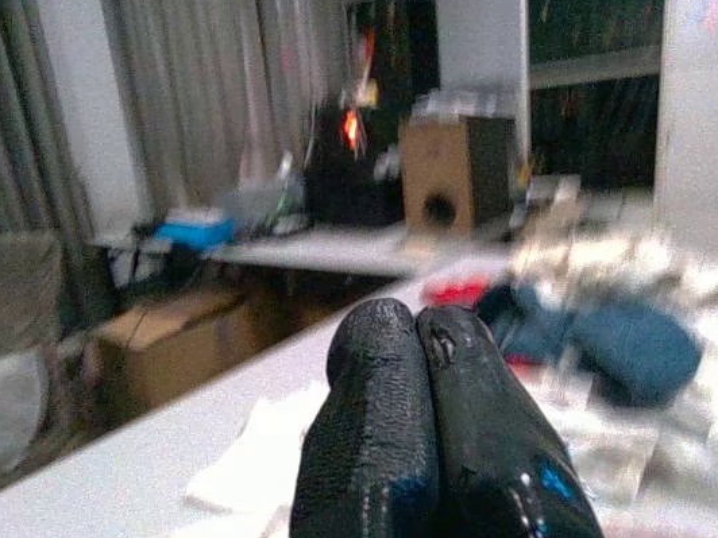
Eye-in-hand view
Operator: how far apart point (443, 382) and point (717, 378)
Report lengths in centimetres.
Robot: It's about 69.4cm.
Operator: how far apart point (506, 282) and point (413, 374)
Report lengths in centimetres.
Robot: It's about 69.4cm.
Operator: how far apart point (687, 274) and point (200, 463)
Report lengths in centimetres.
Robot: It's about 80.9cm.
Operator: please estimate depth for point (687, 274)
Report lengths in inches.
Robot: It's roughly 35.3in from the lens.
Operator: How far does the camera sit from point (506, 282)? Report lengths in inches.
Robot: Roughly 29.1in.
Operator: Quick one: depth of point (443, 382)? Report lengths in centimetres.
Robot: Maybe 7.2cm.
